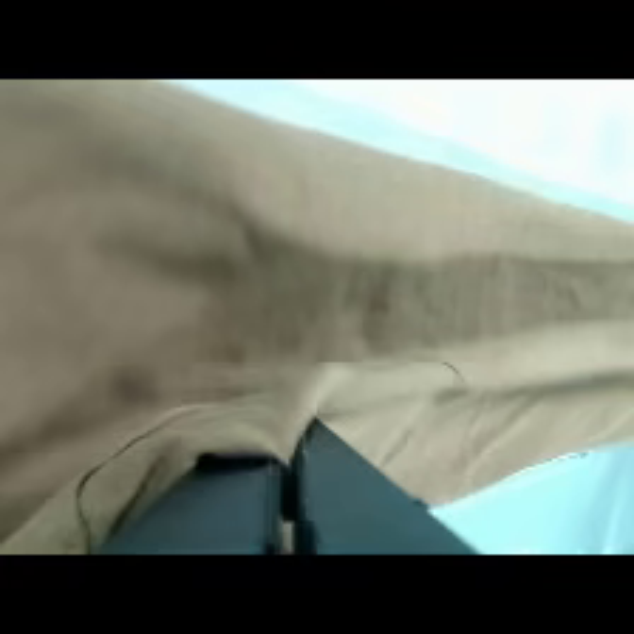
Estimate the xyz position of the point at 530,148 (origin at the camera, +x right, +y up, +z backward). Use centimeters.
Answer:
(12.9, 9.9, -37.3)

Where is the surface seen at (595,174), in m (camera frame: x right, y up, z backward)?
(0.188, 0.097, -0.426)

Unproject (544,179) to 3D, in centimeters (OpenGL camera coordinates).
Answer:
(14.2, 8.5, -38.8)

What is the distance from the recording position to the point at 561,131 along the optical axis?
39.0 cm

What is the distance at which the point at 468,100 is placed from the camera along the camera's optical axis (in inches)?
12.95

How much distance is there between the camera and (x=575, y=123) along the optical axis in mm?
397

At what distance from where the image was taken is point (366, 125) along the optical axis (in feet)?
0.945

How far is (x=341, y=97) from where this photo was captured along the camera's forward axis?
27.5 cm

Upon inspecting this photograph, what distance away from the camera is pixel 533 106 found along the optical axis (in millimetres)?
365

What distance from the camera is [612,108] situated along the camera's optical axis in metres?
0.421

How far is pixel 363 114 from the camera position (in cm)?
28.6

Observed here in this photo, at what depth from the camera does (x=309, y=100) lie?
0.870 feet
